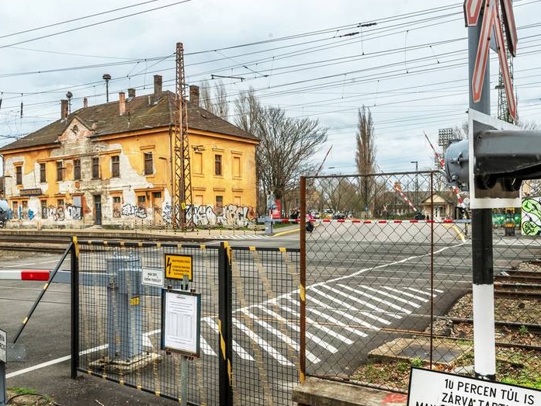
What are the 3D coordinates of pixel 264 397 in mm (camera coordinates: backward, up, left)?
(-5053, -2084, 67)

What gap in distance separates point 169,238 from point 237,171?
1654 centimetres

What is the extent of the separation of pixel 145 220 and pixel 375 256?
80.6 feet

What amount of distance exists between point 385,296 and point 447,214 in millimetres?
6537

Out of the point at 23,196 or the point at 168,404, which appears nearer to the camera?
the point at 168,404

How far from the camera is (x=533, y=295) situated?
33.5 feet

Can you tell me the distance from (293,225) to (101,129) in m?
20.3

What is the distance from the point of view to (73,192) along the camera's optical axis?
4455 centimetres

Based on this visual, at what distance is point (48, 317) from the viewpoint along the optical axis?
917cm

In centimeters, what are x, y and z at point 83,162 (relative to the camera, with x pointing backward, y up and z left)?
(-4364, 368, 1714)

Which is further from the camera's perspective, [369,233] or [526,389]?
[369,233]

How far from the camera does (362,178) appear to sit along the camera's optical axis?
12.4ft

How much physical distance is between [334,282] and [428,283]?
2.51m

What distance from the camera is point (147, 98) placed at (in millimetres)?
44891

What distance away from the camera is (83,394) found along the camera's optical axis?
5.38 metres

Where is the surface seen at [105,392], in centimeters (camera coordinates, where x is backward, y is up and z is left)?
(-546, -220, 192)

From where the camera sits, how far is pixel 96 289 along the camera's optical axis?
6.61 metres

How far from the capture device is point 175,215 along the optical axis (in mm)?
35223

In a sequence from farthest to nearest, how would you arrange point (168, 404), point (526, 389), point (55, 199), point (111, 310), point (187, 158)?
1. point (55, 199)
2. point (187, 158)
3. point (111, 310)
4. point (168, 404)
5. point (526, 389)

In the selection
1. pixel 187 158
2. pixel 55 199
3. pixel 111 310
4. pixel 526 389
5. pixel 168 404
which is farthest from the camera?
pixel 55 199

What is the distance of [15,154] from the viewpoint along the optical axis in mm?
49059

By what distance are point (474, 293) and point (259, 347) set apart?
197 inches
